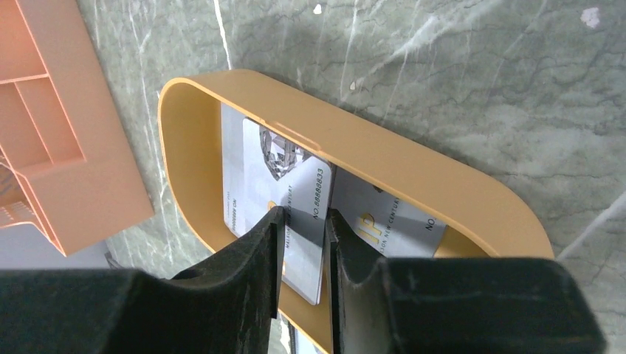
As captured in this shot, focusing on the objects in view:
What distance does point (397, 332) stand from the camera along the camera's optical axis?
3.1 centimetres

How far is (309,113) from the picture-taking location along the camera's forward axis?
0.419 ft

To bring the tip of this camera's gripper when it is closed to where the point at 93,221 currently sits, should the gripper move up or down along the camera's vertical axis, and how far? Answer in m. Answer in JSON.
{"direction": "down", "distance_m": 0.027}

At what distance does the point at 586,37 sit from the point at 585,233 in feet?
0.20

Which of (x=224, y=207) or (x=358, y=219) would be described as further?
(x=224, y=207)

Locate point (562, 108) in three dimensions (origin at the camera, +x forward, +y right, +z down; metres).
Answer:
(0.095, 0.073, -0.020)

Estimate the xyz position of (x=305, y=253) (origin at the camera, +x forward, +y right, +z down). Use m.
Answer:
(0.150, -0.006, 0.036)

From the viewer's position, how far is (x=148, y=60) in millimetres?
243

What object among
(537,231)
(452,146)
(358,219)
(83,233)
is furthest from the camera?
(83,233)

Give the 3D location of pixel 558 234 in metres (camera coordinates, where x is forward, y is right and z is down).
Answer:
(0.109, 0.082, 0.020)

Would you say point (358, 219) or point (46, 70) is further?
point (46, 70)

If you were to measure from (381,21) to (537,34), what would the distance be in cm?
5.2

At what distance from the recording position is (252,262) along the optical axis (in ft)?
0.27

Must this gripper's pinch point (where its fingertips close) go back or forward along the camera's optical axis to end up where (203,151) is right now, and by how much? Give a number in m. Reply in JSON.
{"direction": "forward", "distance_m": 0.044}

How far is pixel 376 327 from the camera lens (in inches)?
1.58

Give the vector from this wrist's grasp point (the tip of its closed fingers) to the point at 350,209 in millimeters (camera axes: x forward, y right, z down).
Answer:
(1, 20, -3)

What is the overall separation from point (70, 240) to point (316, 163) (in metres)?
0.30

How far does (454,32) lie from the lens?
0.11m

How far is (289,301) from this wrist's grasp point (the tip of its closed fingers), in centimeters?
5.0

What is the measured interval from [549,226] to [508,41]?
64mm

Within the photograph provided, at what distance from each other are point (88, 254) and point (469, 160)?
0.72m

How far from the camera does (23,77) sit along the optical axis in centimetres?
28.9

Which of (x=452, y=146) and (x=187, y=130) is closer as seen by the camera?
(x=452, y=146)

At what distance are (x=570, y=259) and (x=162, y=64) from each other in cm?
26.1

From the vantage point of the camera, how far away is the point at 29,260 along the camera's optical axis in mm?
540

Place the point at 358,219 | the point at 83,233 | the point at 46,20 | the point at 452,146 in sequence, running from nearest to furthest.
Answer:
the point at 452,146, the point at 358,219, the point at 46,20, the point at 83,233

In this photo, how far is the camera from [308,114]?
12.7 centimetres
